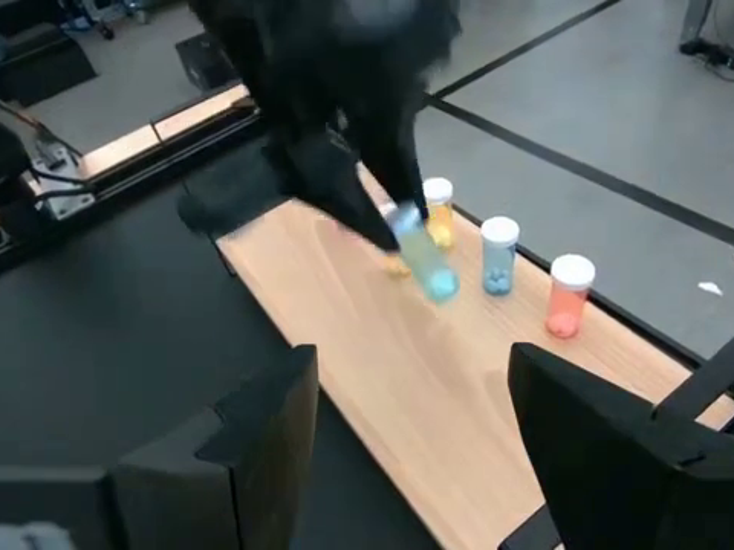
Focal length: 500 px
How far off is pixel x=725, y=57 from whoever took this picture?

221.4 cm

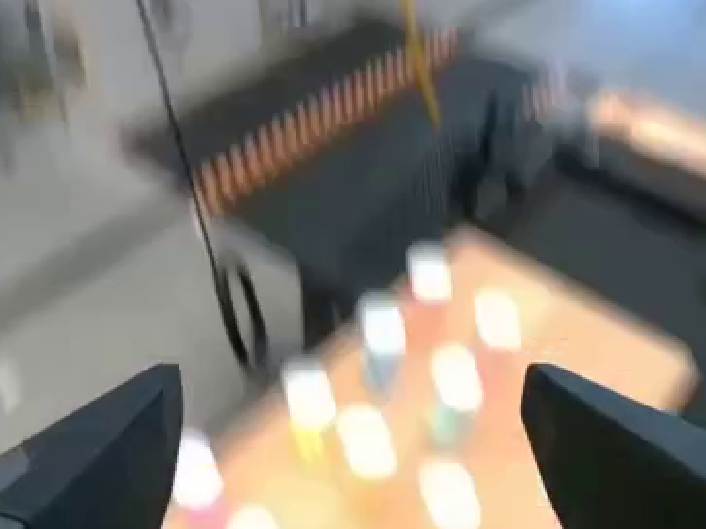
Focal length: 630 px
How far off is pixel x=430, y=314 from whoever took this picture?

44.9 cm

